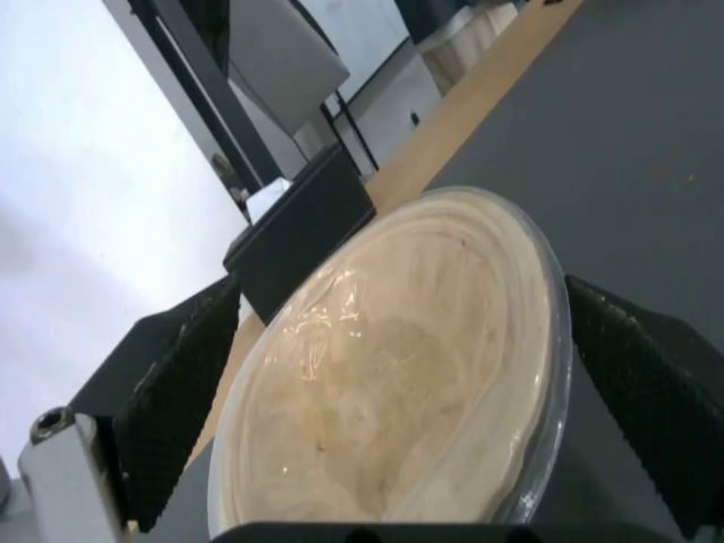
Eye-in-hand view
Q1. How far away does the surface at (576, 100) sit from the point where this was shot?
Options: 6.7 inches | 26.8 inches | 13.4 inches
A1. 13.4 inches

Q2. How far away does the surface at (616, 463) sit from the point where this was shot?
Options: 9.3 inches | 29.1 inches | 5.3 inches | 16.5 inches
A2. 5.3 inches

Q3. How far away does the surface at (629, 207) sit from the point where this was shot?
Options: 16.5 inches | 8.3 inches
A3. 8.3 inches

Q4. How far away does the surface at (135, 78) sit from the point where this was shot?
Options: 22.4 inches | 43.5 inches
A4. 22.4 inches

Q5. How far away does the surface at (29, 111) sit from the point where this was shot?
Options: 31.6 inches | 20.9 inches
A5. 20.9 inches

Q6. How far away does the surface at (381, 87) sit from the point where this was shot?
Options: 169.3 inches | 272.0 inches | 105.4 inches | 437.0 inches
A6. 105.4 inches

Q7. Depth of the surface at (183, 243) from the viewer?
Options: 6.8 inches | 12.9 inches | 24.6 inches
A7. 24.6 inches

